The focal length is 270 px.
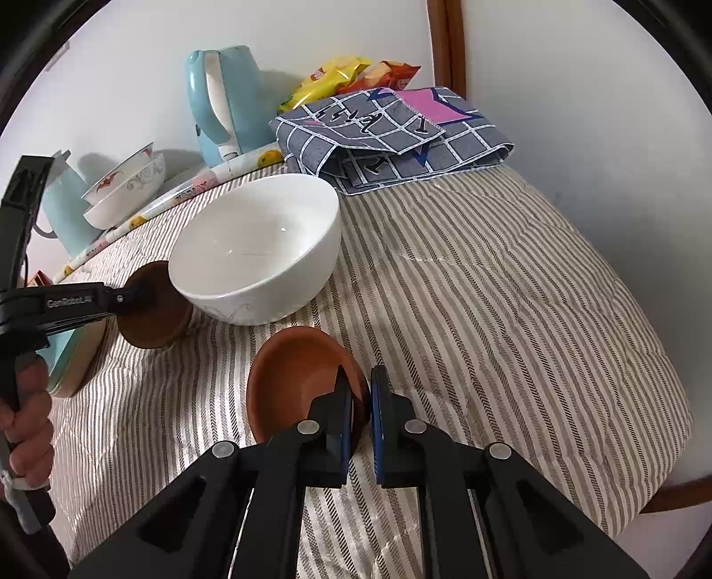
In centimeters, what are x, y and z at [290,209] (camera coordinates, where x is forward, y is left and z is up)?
(19.5, 5.4, 7.1)

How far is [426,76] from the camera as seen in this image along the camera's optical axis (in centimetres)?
43.9

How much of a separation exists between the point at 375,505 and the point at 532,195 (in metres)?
0.318

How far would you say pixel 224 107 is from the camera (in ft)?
0.925

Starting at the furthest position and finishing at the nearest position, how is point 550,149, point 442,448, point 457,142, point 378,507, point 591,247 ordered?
point 550,149 → point 457,142 → point 591,247 → point 378,507 → point 442,448

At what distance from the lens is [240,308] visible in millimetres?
135

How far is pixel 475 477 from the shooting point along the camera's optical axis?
62 mm

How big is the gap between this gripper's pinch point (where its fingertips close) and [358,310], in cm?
6.3

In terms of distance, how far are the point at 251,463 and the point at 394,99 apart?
0.392 meters

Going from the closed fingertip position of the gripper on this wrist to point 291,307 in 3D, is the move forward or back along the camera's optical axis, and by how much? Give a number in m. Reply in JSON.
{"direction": "forward", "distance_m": 0.027}

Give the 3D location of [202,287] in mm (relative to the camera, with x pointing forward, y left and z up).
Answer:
(159, 105, 11)

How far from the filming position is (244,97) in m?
0.296

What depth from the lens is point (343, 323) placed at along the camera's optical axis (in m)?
0.179

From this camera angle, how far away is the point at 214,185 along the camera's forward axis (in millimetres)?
335

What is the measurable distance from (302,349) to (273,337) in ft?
0.050

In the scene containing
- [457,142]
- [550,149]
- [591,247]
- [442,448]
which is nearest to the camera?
[442,448]

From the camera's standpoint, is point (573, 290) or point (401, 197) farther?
point (401, 197)

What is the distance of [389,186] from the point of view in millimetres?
267

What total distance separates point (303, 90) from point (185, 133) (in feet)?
0.883

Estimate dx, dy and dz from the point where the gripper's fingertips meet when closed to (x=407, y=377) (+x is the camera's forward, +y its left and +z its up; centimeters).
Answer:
(2.3, -2.5, -0.5)

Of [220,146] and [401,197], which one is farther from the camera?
[220,146]

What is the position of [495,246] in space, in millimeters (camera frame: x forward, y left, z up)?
(203, -109, 47)

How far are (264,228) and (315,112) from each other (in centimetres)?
21.2

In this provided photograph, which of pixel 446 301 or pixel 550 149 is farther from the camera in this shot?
pixel 550 149

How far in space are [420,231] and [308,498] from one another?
21.0 centimetres

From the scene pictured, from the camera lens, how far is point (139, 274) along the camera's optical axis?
16.4 cm

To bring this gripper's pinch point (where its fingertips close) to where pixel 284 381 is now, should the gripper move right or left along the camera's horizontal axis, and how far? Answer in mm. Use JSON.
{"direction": "left", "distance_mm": 39}
